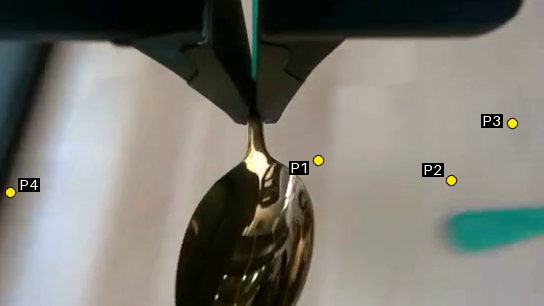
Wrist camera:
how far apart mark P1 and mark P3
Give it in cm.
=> 10 cm
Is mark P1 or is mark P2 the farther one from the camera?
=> mark P1
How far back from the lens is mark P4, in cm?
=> 27 cm
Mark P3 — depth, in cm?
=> 15 cm
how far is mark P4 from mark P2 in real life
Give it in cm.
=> 31 cm
